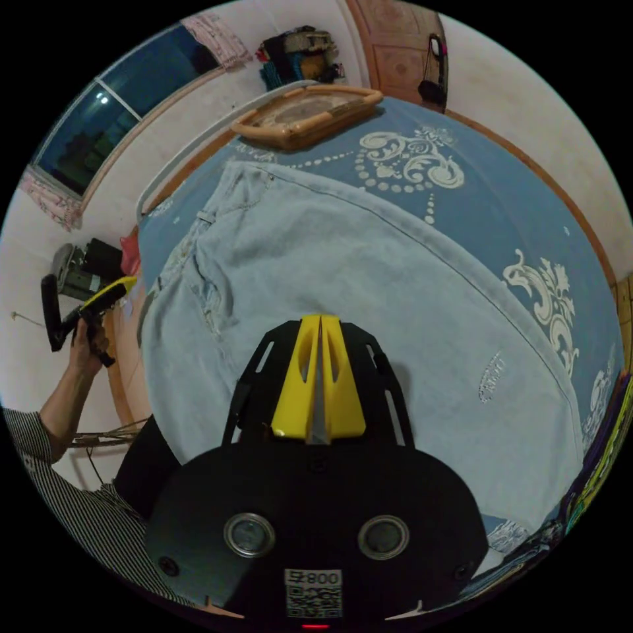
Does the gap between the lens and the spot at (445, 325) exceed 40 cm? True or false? false
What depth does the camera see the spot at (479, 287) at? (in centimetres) 20 cm
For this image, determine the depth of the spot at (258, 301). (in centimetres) 28 cm
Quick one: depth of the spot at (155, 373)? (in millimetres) 273 mm
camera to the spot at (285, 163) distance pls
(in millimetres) 359 mm
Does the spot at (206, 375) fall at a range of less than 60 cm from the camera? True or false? true
